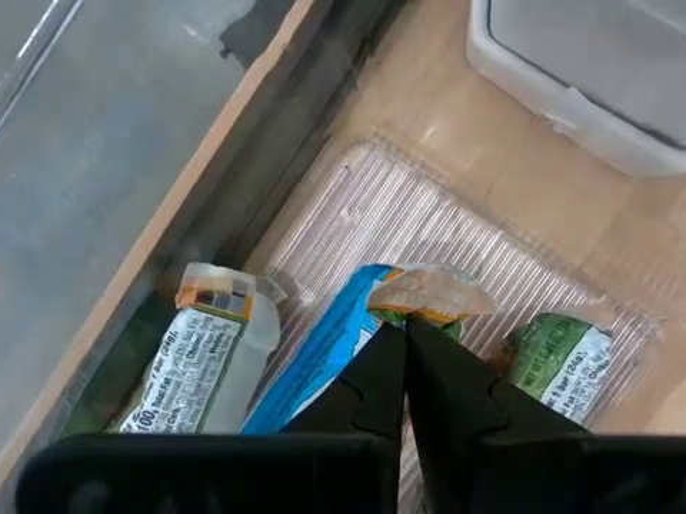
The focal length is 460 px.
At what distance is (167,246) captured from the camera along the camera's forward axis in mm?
147

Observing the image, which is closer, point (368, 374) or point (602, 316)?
point (368, 374)

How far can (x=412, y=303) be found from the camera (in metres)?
0.11

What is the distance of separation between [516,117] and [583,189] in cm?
3.2

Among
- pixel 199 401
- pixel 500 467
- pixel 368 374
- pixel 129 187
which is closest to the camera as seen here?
pixel 500 467

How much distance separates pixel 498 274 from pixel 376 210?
46mm

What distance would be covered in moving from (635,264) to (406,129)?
87 mm

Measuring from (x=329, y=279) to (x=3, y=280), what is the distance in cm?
12.8

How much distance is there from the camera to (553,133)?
15.0cm

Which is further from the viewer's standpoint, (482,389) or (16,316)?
(16,316)

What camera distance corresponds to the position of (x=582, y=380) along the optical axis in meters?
0.12

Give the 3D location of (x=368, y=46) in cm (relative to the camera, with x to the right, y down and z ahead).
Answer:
(0.9, -7.5, 16.5)

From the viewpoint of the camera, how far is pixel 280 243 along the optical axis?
16.4cm

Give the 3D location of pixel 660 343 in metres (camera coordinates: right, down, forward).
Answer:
(0.101, 0.028, 0.142)

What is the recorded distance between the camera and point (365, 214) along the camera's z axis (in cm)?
15.9

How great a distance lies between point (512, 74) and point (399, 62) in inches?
1.55

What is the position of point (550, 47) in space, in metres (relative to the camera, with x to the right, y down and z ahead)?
(0.056, -0.057, 0.123)

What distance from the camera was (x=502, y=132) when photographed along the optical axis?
153 millimetres

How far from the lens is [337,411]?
0.06 m

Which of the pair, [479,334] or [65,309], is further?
[65,309]

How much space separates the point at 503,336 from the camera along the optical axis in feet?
0.49

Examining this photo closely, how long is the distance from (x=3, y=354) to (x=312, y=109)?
150mm

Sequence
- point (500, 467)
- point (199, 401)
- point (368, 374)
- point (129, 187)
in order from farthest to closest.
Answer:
point (129, 187) → point (199, 401) → point (368, 374) → point (500, 467)

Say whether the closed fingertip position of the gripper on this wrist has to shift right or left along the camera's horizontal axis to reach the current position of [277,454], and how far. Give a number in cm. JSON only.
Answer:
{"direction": "left", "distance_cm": 2.0}

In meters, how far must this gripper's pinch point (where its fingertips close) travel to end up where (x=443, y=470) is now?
0.03

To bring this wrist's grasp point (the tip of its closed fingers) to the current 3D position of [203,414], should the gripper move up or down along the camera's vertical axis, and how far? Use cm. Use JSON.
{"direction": "down", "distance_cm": 2.8}

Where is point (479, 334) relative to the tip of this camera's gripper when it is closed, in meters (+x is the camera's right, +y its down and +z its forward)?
(0.030, 0.006, 0.042)
